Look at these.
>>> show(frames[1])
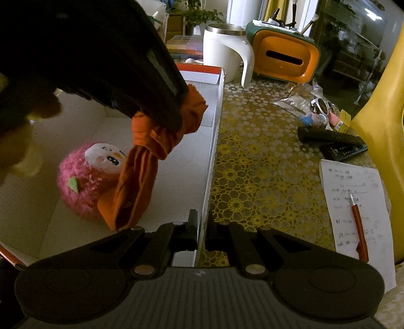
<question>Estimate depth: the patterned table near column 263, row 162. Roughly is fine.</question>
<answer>27 centimeters</answer>
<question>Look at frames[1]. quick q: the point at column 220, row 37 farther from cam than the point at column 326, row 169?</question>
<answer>yes</answer>
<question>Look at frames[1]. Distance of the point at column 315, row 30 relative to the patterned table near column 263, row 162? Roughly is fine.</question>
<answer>158 centimeters</answer>
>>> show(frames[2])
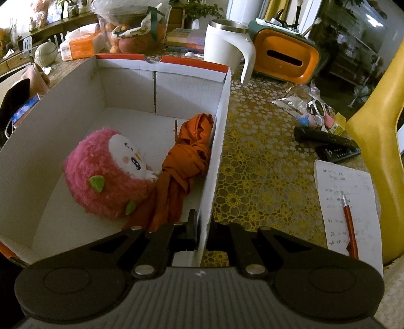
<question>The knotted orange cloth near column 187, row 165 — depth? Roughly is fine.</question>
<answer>20 centimeters</answer>
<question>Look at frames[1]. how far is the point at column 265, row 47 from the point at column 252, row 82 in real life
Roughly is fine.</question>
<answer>10 centimeters</answer>
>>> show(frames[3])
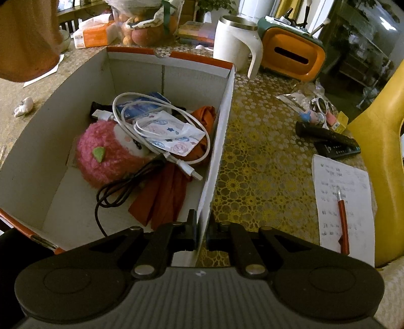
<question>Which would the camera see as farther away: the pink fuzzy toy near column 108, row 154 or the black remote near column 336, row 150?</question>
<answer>the black remote</answer>
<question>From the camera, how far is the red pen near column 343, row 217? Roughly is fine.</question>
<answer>24 centimeters</answer>
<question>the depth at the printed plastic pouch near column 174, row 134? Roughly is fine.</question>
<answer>21 centimeters</answer>
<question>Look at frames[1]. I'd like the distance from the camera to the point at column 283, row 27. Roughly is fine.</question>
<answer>33 centimeters</answer>
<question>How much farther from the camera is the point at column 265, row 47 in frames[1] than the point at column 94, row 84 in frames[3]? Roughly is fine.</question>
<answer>12 centimeters</answer>
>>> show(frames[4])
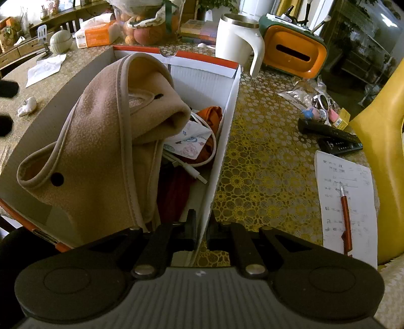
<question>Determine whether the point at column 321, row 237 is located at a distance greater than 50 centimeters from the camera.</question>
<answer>no</answer>
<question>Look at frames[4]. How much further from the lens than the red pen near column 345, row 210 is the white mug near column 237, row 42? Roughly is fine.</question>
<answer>10 centimeters</answer>
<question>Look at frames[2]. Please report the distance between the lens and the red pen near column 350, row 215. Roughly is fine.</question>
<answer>23 centimeters</answer>
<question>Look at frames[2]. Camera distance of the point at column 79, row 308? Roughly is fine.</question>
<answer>3 centimeters</answer>
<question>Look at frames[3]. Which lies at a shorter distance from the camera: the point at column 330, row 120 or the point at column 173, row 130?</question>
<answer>the point at column 173, row 130</answer>
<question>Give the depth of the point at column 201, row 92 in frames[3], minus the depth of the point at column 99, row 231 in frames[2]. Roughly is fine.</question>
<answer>11 centimeters</answer>
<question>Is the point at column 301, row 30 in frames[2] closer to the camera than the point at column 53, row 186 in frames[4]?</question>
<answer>no</answer>
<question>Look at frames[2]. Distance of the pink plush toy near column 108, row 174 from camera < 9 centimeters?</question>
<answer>no</answer>
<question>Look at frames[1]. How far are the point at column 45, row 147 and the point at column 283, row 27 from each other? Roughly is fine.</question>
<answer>53 centimeters</answer>
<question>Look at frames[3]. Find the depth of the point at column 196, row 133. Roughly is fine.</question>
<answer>22 centimeters</answer>
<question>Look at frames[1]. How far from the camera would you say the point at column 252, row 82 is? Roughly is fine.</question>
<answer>43 centimeters</answer>
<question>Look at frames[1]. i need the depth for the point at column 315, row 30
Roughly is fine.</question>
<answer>101 centimeters</answer>
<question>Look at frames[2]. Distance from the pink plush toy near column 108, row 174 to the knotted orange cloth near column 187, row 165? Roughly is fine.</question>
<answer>8 centimeters</answer>
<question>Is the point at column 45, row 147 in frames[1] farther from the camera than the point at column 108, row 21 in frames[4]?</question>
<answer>no</answer>
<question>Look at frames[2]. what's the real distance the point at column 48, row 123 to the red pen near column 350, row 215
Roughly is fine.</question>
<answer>45 centimeters</answer>
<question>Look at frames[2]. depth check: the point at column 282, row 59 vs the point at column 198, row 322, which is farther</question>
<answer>the point at column 282, row 59</answer>
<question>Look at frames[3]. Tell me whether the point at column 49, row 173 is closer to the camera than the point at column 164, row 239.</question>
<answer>no</answer>
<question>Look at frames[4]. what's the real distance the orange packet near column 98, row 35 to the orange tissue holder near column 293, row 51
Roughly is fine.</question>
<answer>56 centimeters</answer>
